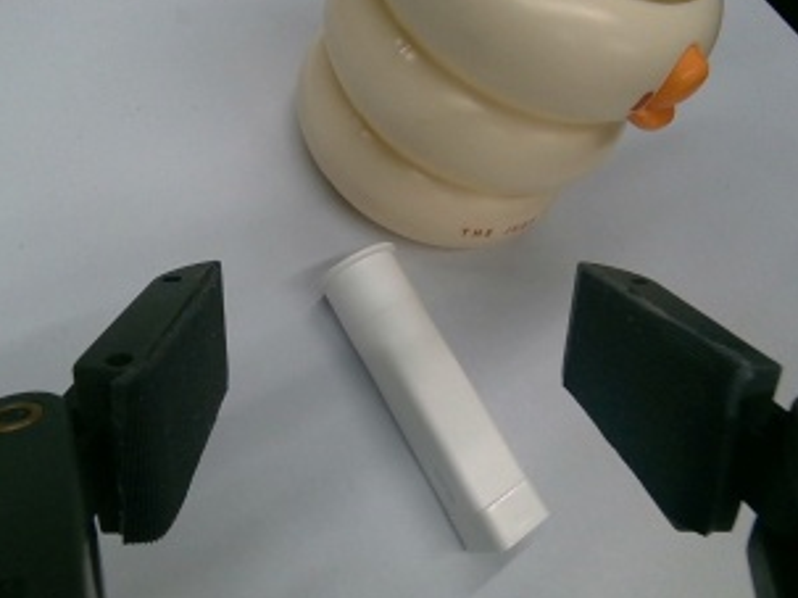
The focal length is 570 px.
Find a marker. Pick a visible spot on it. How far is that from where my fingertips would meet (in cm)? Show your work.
Where the fingertips would meet: at (412, 330), depth ≈ 11.2 cm
Marker: at (433, 399), depth ≈ 15.3 cm
Forward = object depth - fingertip depth = 15.3 - 11.2 = 4.1 cm
Right of the fingertips ≈ 0.9 cm
Down from the fingertips ≈ 2.1 cm
Straight-line distance = √(forward² + right² + down²) = √(4.1² + 0.9² + 2.1²) = 4.7 cm
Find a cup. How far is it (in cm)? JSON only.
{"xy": [501, 101], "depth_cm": 14.2}
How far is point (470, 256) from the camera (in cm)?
20.9
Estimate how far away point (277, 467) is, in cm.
15.3
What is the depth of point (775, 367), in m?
0.072
